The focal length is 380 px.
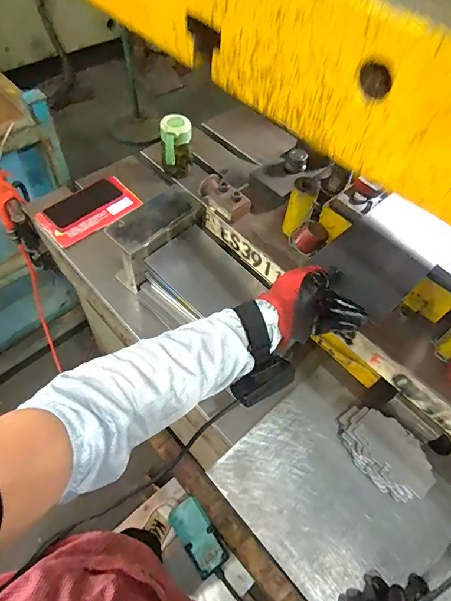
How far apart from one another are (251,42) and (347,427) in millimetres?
512

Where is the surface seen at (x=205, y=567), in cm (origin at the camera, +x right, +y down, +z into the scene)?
(-5.8, 77.8, 111.4)

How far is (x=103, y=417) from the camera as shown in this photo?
318 mm

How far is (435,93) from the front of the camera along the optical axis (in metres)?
0.199

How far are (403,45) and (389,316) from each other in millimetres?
434

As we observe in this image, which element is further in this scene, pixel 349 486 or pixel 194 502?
pixel 194 502

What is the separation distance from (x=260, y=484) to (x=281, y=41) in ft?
1.750

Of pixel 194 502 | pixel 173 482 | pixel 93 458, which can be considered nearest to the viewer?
pixel 93 458

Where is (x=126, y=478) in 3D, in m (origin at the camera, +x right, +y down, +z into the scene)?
(-0.353, 0.631, 1.354)

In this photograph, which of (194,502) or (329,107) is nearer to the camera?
(329,107)

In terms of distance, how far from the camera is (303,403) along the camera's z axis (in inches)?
24.47

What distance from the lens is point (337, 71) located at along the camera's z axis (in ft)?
0.766

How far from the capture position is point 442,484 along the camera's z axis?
1.858ft

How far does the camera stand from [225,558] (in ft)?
3.814

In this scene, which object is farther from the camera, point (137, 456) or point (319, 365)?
point (137, 456)

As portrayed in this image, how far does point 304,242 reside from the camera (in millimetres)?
614

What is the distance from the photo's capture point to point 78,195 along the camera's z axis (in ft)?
2.753

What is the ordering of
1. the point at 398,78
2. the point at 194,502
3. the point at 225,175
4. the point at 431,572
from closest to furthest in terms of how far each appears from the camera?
1. the point at 398,78
2. the point at 431,572
3. the point at 225,175
4. the point at 194,502

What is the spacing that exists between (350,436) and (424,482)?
0.107 m

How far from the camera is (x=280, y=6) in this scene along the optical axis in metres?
0.237

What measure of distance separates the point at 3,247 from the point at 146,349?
109.5 centimetres

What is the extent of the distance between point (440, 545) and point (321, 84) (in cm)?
60.4

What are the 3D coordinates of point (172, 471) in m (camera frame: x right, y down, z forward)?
(-0.178, 0.570, 1.274)
